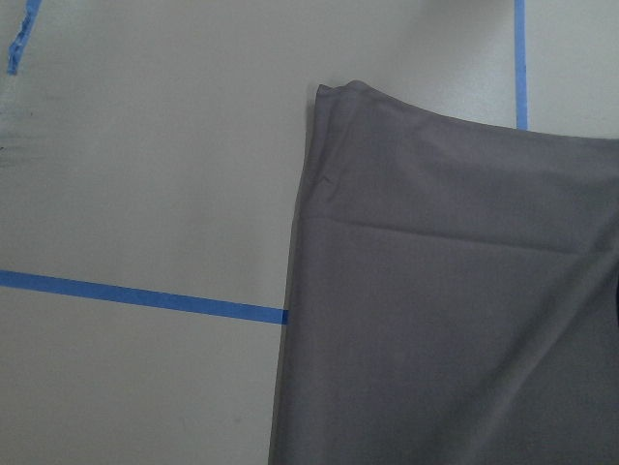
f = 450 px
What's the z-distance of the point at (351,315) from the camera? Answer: 30.8 centimetres
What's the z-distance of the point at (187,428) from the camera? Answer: 27.7 centimetres
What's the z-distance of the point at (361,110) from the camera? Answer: 35.6 centimetres
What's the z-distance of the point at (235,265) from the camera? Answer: 30.9 centimetres
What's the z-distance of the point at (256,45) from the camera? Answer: 36.0 centimetres
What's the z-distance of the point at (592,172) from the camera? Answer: 37.4 centimetres
